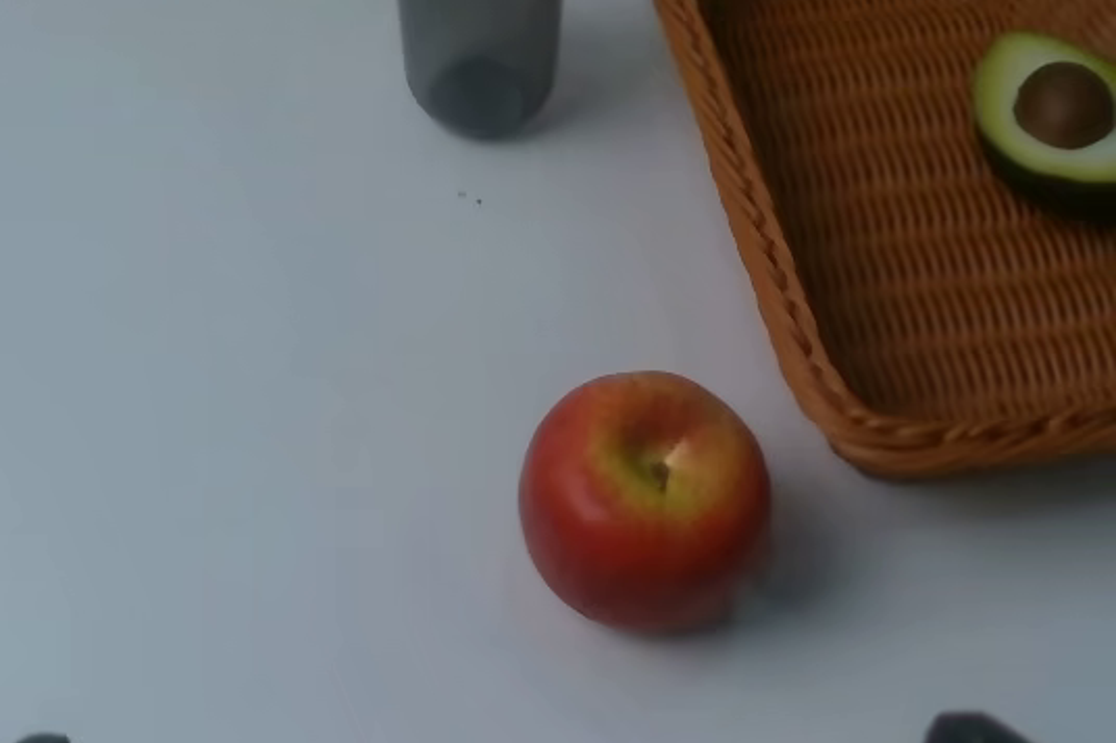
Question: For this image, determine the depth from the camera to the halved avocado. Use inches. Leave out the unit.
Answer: 18.3

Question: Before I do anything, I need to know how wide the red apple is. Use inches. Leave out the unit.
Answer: 3.0

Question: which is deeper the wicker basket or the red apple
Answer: wicker basket

